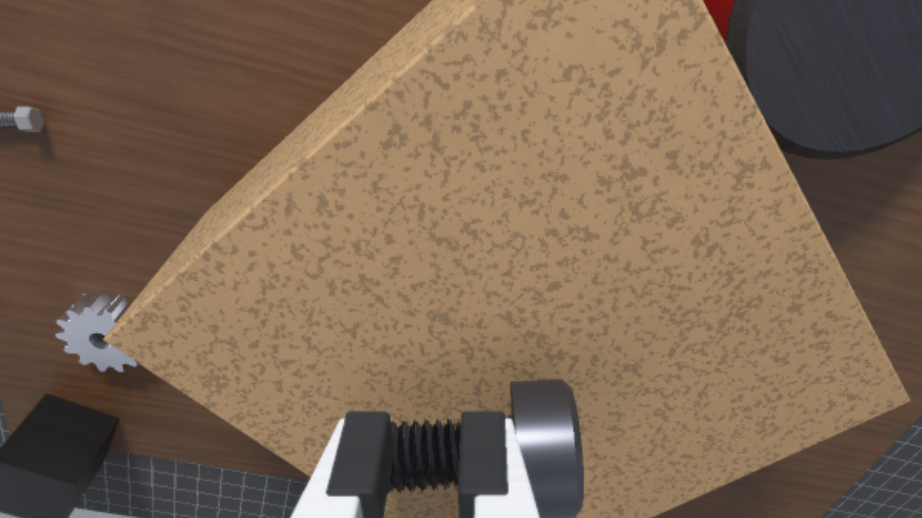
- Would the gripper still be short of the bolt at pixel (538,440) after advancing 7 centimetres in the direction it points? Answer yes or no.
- no
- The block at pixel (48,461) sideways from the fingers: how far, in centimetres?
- For the block at pixel (48,461): 18.4 centimetres left.
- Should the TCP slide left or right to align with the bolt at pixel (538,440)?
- Right, as far as I can tell.
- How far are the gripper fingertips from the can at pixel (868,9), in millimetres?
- About 168 millimetres from the can at pixel (868,9).
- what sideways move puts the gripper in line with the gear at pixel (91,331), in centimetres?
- My estimate is 15.6 centimetres left.
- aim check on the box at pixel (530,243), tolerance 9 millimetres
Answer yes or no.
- no
